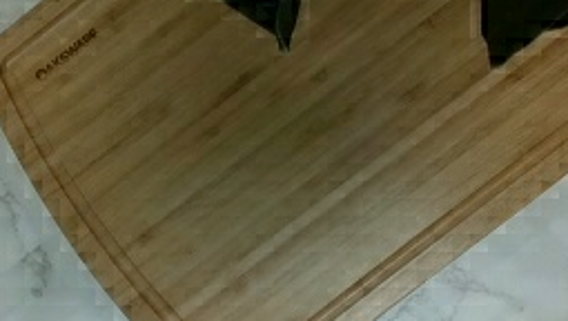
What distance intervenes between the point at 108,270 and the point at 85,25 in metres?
0.163

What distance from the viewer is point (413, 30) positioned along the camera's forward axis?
1.451ft

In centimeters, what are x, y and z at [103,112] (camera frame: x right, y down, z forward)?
(-11.8, -3.1, 44.5)

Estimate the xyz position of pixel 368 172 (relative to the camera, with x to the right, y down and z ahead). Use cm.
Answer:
(5.3, 0.8, 43.2)

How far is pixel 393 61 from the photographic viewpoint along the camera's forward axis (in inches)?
17.35

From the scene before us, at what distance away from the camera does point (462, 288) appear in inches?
17.04

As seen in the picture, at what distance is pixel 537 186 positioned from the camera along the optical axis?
1.408 ft

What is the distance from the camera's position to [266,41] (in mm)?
446

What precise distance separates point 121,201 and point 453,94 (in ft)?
0.724

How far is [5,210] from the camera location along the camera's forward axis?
456 mm

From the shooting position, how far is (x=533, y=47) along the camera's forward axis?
0.439 meters

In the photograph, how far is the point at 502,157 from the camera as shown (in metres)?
0.432

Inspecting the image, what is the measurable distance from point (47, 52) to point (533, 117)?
12.44 inches

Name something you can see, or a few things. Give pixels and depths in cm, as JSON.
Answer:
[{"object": "bamboo cutting board", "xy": [277, 190], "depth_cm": 43.3}]

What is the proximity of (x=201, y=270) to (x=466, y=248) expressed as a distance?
0.164m
